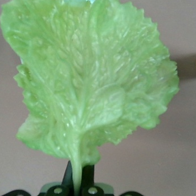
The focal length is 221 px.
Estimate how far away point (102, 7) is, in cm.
13.1
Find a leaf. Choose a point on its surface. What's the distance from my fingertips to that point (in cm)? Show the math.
Where the fingertips would meet: pixel (82, 174), depth ≈ 16.4 cm
Leaf: pixel (89, 70), depth ≈ 13.5 cm
Ahead = object depth − fingertip depth = 13.5 − 16.4 = -2.9 cm
Right of the fingertips ≈ 0.6 cm
Down from the fingertips ≈ -7.4 cm
Straight-line distance = √(ahead² + right² + down²) = √((-2.9)² + 0.6² + (-7.4)²) = 8.0 cm
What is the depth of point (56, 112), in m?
0.141
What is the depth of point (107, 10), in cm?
13.1
